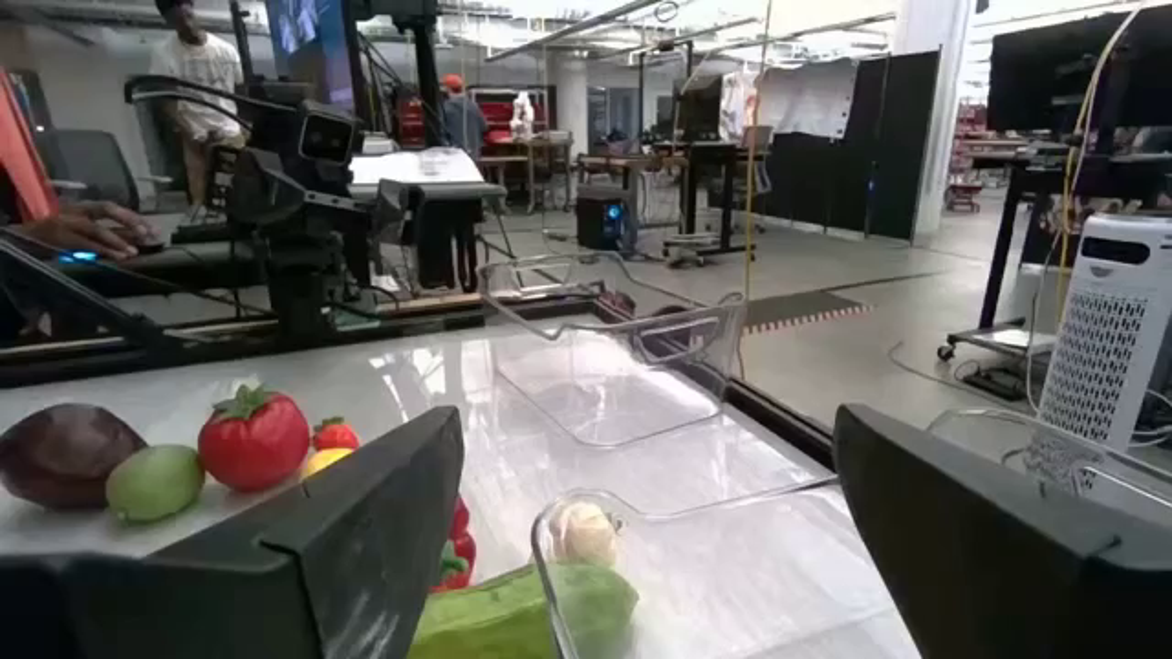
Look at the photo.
> Subtracting the camera distance of the green cucumber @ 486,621 from that of the red tomato @ 253,436, is the result negative or positive?
positive
> If a robot cleared objects in order of distance from the camera, nearest first, would the green cucumber be cleared before the red tomato @ 253,436?
yes
> Turning the picture a quarter turn clockwise, is the green cucumber then below or above the red tomato @ 253,436?
below
> Suppose a haze effect is added that grows stronger toward the top of the picture; which of the green cucumber or the red tomato @ 253,436 looks hazier?
the red tomato
> Which side of the red tomato @ 253,436 is the inner side, facing the green cucumber, in the image, right or left?
right
